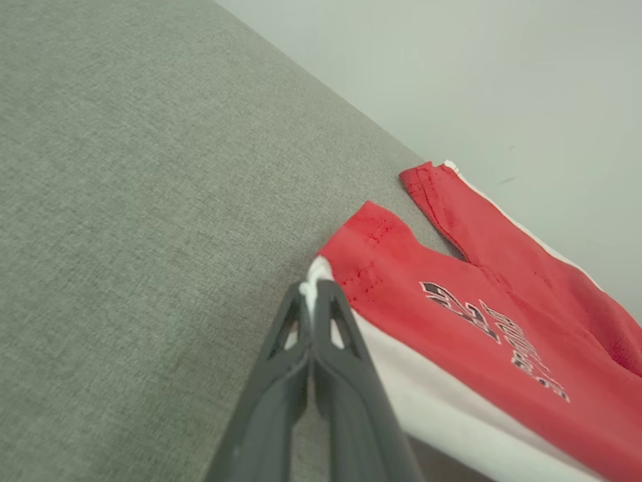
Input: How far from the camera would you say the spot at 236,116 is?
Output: 0.262 m.
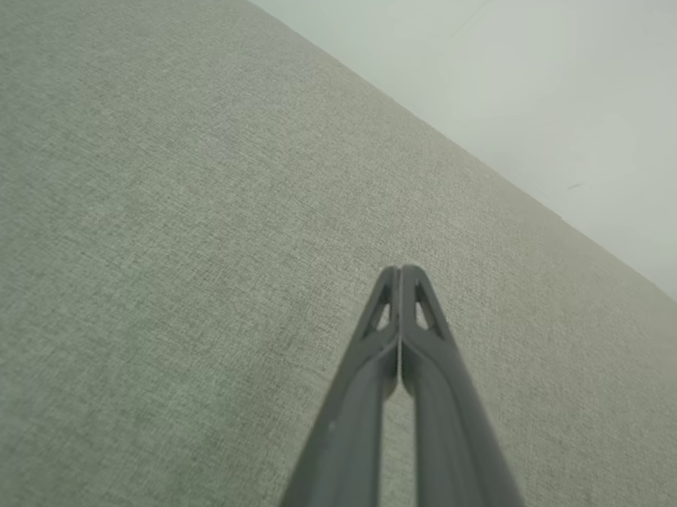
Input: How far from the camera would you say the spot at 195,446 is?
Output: 0.149 m.
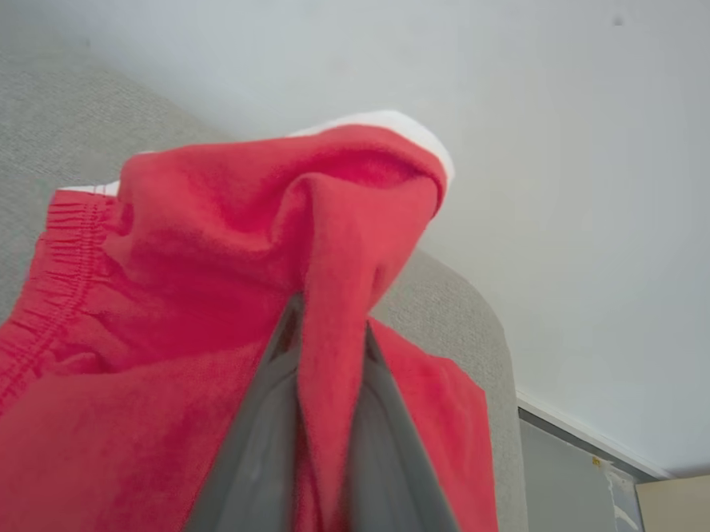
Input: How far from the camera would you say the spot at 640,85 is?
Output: 0.354 m.
